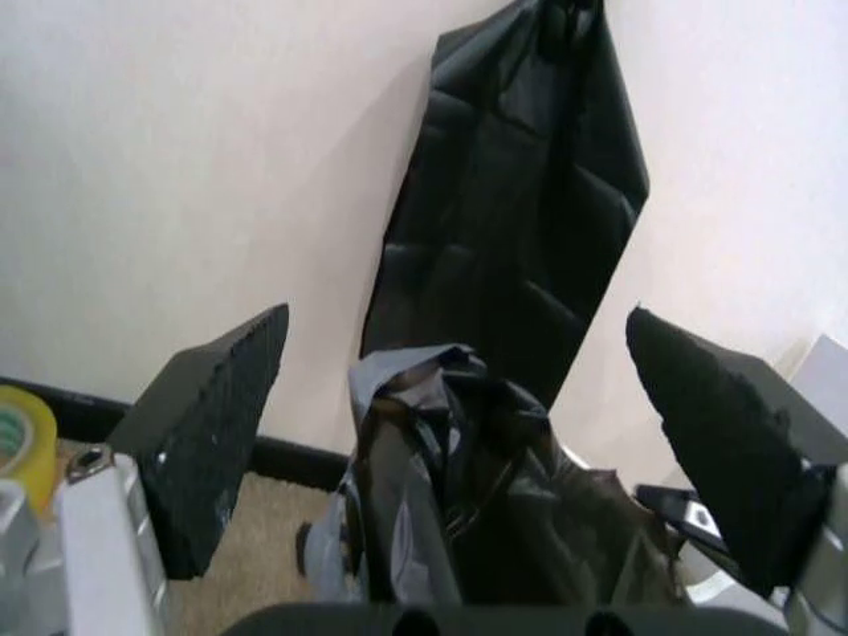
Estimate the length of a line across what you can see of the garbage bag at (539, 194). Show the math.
Real size ≈ 25.9 cm
Opposite edges: (410, 159), (635, 220)
Size in the image = √((635 - 410)² + (220 - 159)²) = 233 px
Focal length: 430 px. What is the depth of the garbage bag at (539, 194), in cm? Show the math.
Distance = focal length · real size / size in the image = 430 · 25.9 / 233 = 47.8 cm
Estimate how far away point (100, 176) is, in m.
0.434
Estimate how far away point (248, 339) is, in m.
0.101
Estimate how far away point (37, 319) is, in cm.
47.3
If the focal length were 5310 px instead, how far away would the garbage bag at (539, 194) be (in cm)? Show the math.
Distance = focal length · real size / size in the image = 5310 · 25.9 / 233 = 590.3 cm
